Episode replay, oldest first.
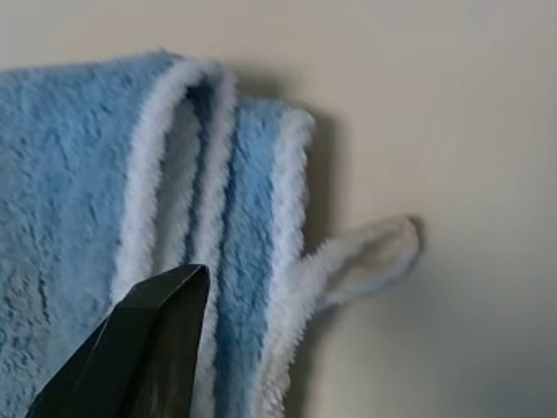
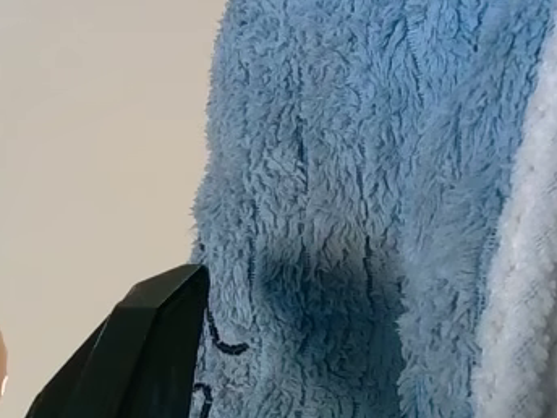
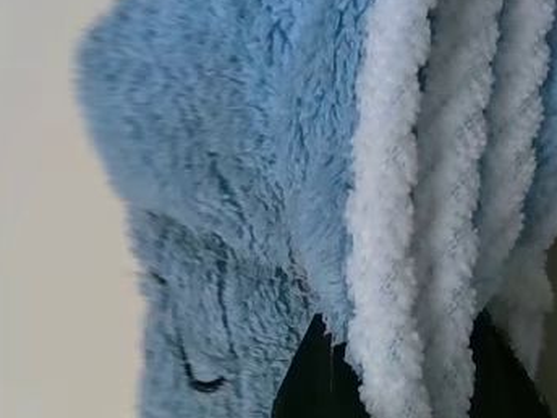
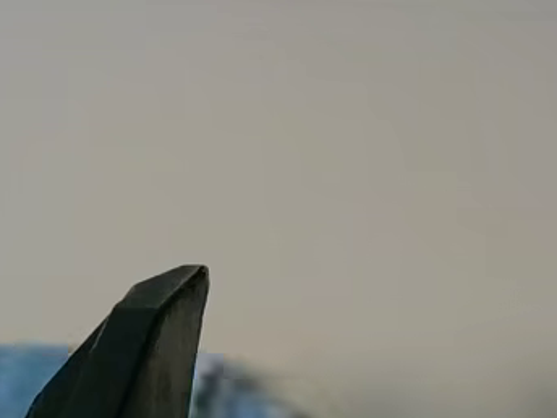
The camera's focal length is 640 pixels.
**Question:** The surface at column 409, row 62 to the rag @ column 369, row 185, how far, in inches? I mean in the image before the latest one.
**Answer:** 0.7 inches.

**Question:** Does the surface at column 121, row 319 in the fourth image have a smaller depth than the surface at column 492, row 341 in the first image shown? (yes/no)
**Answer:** Yes.

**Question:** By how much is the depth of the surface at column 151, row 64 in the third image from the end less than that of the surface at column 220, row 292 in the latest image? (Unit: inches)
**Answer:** 1.4 inches.

